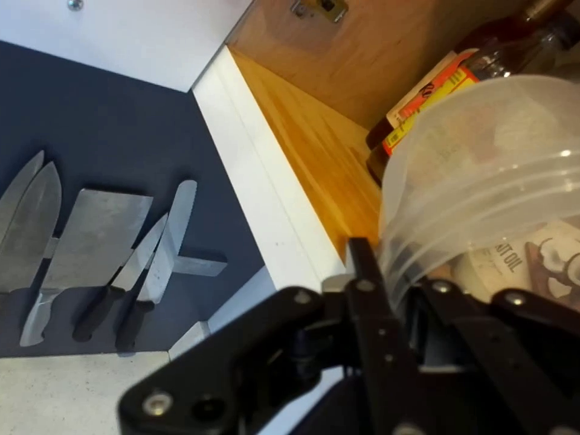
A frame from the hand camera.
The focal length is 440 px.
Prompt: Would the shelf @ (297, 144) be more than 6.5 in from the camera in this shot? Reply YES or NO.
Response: YES.

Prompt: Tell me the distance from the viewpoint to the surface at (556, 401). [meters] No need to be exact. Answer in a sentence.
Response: The surface at (556, 401) appears at a camera distance of 0.08 m.

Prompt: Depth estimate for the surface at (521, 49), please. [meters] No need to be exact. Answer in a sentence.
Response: The distance between the lens and the surface at (521, 49) is 0.34 m.

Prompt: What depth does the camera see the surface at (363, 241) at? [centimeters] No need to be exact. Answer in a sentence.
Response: The range from the camera to the surface at (363, 241) is 16 cm.

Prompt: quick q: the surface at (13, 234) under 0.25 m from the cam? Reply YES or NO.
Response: NO.

